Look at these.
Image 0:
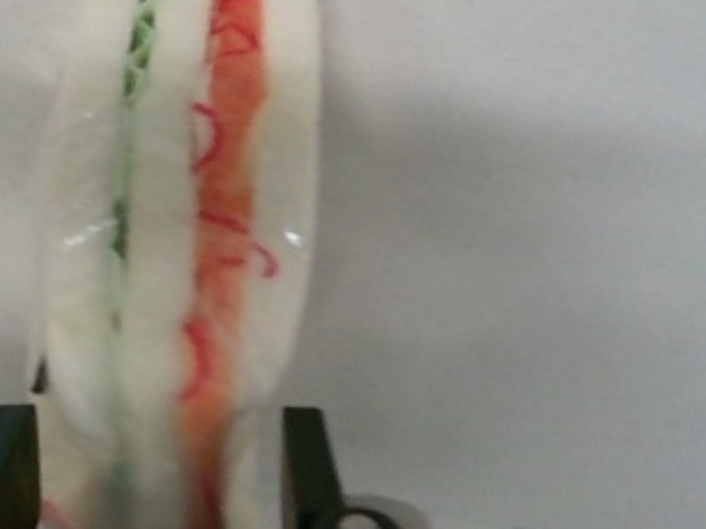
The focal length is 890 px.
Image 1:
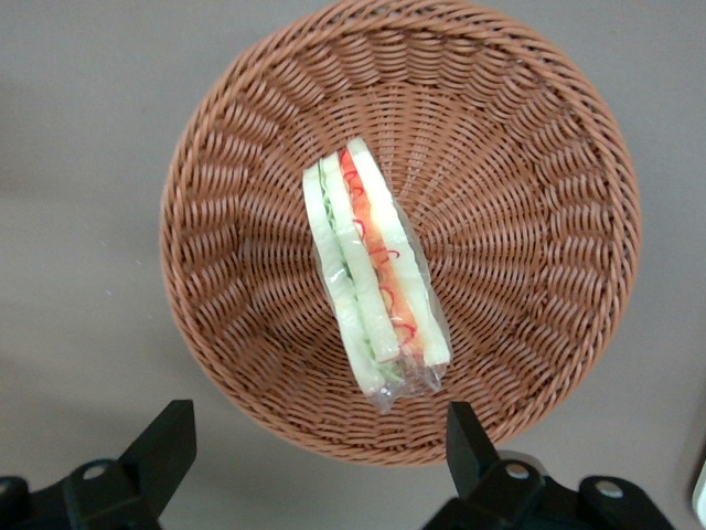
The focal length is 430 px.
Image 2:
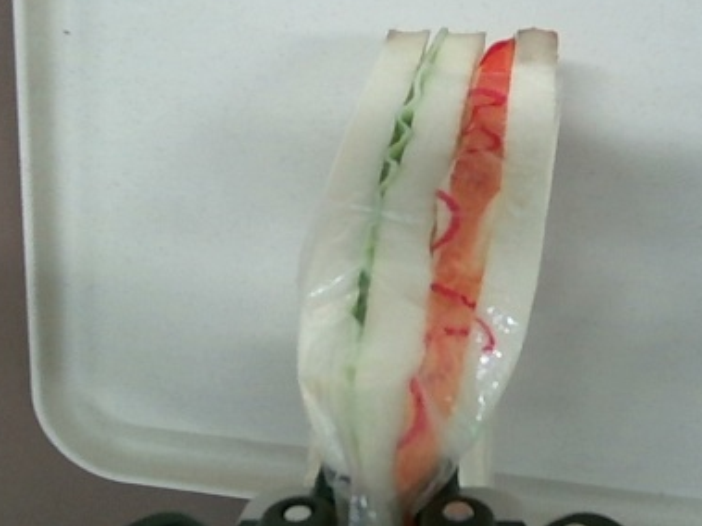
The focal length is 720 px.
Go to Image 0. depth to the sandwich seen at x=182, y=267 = 6 inches
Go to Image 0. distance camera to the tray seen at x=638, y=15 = 9 inches
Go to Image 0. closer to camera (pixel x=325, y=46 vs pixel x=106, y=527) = pixel x=106, y=527
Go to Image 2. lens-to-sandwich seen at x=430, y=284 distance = 6 inches
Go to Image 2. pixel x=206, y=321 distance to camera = 11 inches
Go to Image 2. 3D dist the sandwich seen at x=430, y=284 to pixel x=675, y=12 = 5 inches
